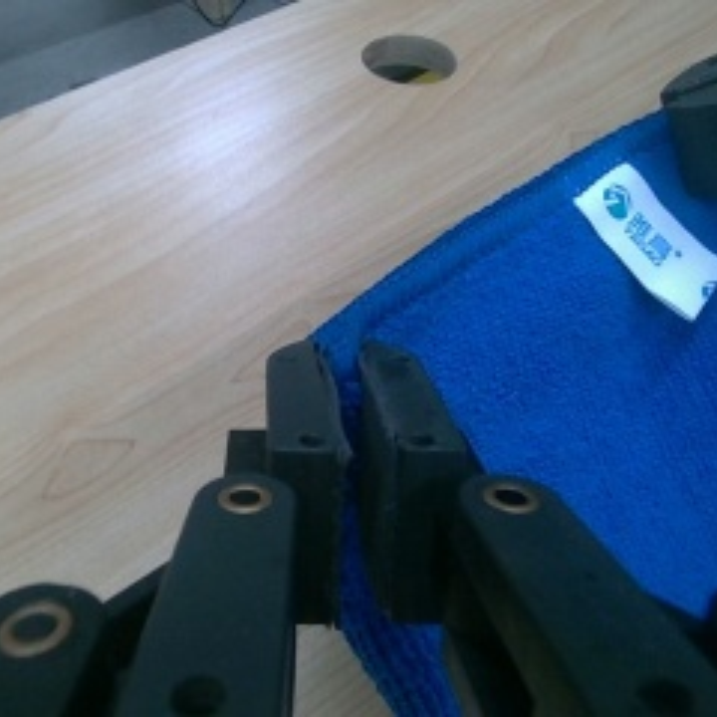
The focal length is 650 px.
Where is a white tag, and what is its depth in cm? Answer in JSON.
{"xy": [676, 267], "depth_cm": 12.5}
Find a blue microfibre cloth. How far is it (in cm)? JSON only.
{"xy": [706, 428], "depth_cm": 13.3}
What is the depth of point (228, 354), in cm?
22.4
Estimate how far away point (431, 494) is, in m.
0.075
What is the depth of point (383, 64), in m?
0.338
